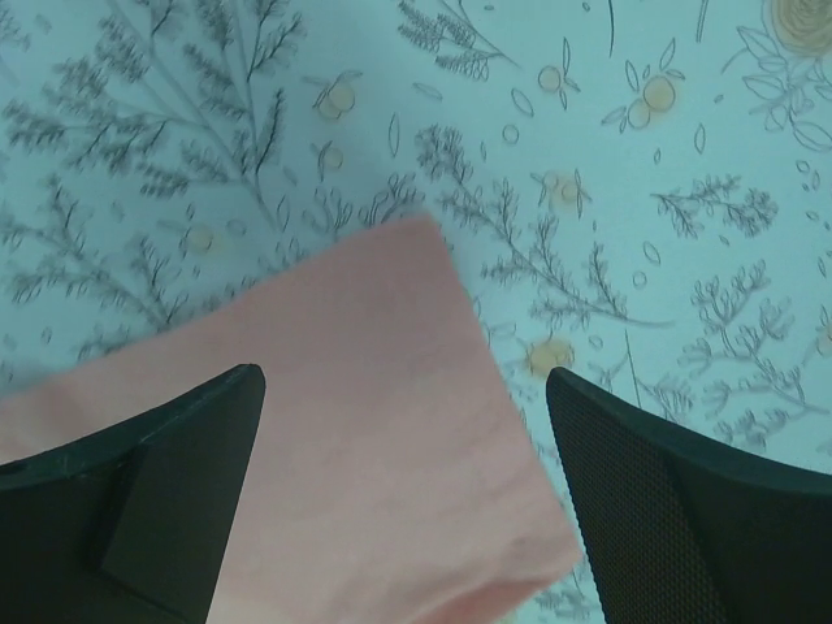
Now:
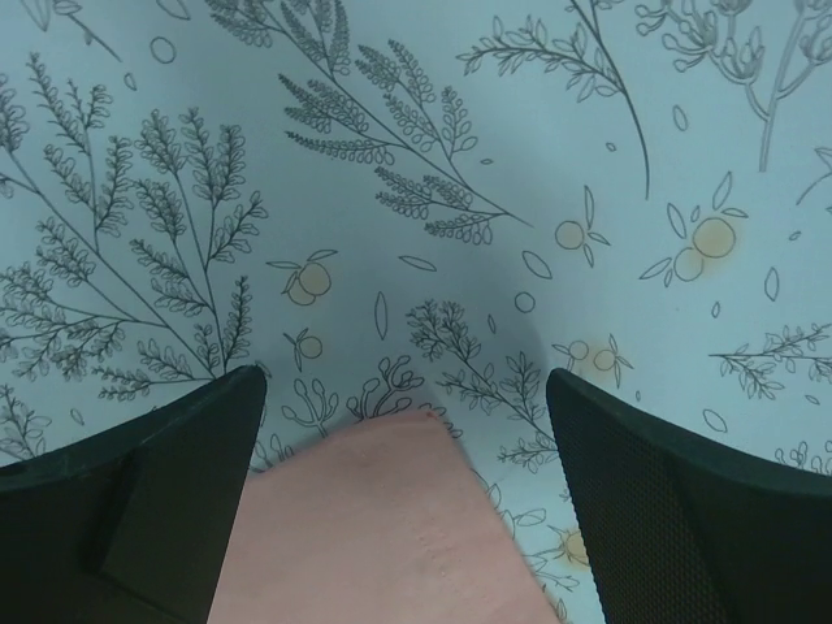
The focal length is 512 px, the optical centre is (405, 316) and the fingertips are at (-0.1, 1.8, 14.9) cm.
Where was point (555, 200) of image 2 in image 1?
[540, 48]
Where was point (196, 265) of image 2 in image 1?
[240, 74]
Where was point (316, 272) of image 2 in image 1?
[343, 90]
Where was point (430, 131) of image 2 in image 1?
out of view
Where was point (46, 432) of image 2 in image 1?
[87, 224]
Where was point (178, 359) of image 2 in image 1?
[216, 160]
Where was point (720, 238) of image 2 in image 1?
[664, 95]
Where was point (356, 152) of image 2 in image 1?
out of view
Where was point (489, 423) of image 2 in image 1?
[475, 240]
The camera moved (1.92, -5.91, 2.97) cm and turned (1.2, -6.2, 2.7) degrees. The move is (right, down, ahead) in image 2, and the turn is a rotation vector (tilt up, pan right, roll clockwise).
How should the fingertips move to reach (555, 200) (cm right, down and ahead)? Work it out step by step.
Same point in image 1: (540, 48)
Lens distortion: small
Corrected for the turn = (540, 48) rotated by (-1.2, 6.2, -2.7) degrees = (586, 45)
Shift in y = 45 - 200 = -155 px
Pixels from centre = 45 - 316 = -271 px
Depth = (focal length * move down - pixels from centre * move ahead) / shift = (512 * (-5.91) - (-271) * 2.97) / (-155) = (-3025.92 - (-804.87)) / (-155) = -2221.05 / (-155) = 14.3 cm
Right of the camera = (x - centre x) * depth / focal length = (555 - 405) * 14.3 / 512 = 4.2 cm
Down from the camera = (y - centre y) * depth / focal length = (200 - 316) * 14.3 / 512 = -3.2 cm
From the fingertips = (right, down, depth) - fingertips = (4.2, -3.2, 14.3) - (-0.1, 1.8, 14.9) = (4.3, -5.0, -0.6) cm
If I closed now, would that point be between the fingertips? no
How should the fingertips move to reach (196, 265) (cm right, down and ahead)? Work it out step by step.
Same point in image 1: (240, 74)
Lens distortion: small
Corrected for the turn = (240, 74) rotated by (-1.2, 6.2, -2.7) degrees = (290, 100)
Shift in y = 100 - 265 = -165 px
Pixels from centre = 100 - 316 = -216 px
Depth = (focal length * move down - pixels from centre * move ahead) / shift = (512 * (-5.91) - (-216) * 2.97) / (-165) = (-3025.92 - (-641.52)) / (-165) = -2384.4 / (-165) = 14.5 cm
Right of the camera = (x - centre x) * depth / focal length = (196 - 405) * 14.5 / 512 = -5.9 cm
Down from the camera = (y - centre y) * depth / focal length = (265 - 316) * 14.5 / 512 = -1.4 cm
From the fingertips = (right, down, depth) - fingertips = (-5.9, -1.4, 14.5) - (-0.1, 1.8, 14.9) = (-5.8, -3.2, -0.4) cm
If I closed now, would that point be between the fingertips? no
